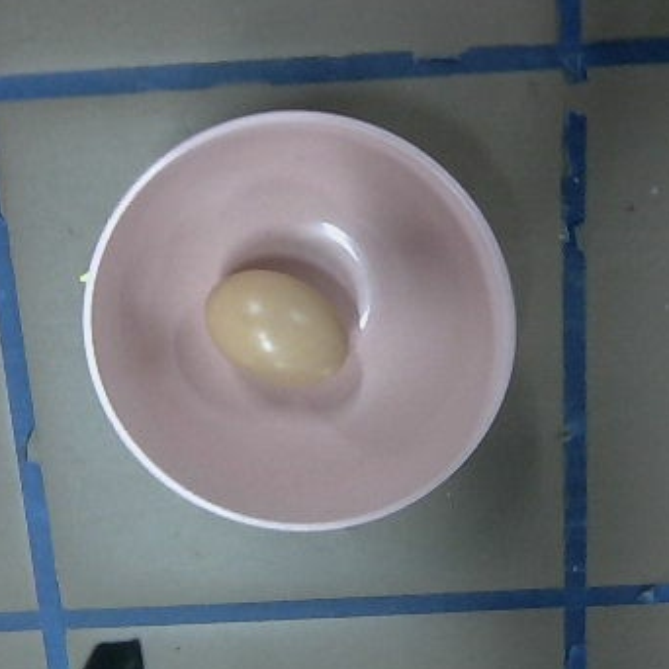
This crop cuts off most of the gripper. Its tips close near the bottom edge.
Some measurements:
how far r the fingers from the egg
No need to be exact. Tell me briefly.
Something like 20 cm.

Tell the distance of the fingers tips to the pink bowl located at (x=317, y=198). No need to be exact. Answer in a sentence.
That's about 23 cm.

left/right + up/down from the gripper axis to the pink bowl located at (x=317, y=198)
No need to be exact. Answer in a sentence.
It's 2 cm to the left and 9 cm up in the gripper's frame.

